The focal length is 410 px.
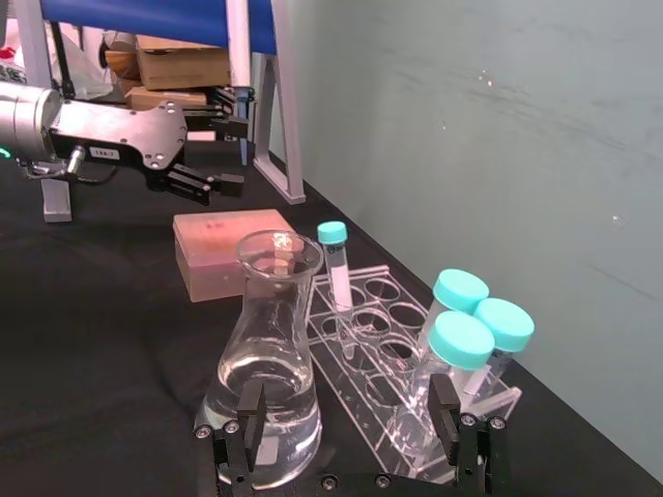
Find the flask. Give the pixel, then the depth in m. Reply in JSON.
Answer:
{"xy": [267, 357], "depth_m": 0.224}

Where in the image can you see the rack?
(386, 343)

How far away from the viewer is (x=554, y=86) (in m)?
0.684

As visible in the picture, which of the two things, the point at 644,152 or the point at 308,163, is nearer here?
the point at 644,152

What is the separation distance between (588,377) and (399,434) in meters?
0.616

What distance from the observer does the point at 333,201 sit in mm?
1344

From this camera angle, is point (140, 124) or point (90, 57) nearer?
point (140, 124)

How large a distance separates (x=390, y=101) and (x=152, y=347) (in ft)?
2.939

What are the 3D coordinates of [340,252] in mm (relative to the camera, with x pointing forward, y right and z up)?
(310, 8, -2)

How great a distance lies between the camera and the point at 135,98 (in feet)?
5.706

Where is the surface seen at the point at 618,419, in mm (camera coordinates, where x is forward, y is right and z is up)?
(679, 486, -286)

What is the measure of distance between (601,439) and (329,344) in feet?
0.774

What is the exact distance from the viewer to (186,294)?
398 millimetres

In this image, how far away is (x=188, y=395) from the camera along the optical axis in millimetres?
301

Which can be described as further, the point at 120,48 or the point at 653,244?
the point at 120,48

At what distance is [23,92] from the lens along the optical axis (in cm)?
29.8

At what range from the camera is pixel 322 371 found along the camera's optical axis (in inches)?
13.58

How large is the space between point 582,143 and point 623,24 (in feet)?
0.559

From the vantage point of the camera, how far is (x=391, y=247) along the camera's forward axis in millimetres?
1131
